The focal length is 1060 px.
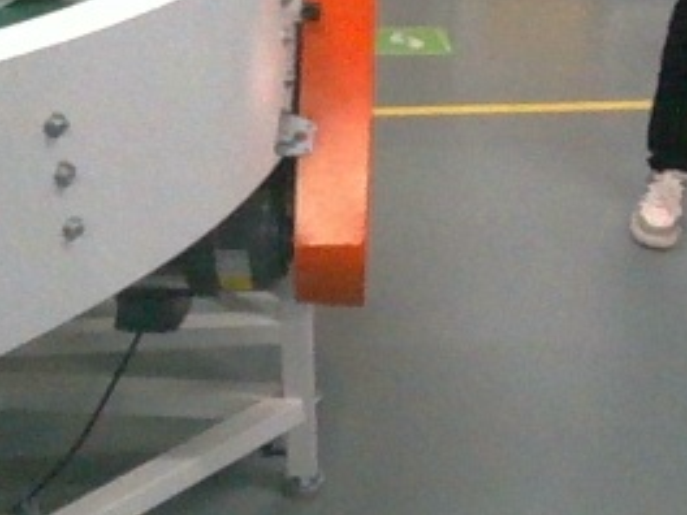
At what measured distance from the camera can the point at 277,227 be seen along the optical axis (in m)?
1.210

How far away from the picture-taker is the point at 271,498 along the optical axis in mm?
1577

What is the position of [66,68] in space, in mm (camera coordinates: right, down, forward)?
(-209, -142, 806)

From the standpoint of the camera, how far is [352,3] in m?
1.189

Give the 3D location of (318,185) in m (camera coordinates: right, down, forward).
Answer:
(-0.027, -0.080, 1.197)

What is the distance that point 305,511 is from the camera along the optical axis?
1.552 metres

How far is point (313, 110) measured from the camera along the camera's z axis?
1.199 metres

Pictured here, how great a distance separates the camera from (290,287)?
1.388 meters

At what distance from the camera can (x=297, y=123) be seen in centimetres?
117.4

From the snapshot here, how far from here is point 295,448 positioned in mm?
1548

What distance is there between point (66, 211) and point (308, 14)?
45.2cm

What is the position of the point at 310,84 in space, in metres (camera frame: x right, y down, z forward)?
(-0.036, -0.195, 1.198)

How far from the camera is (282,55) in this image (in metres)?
1.145
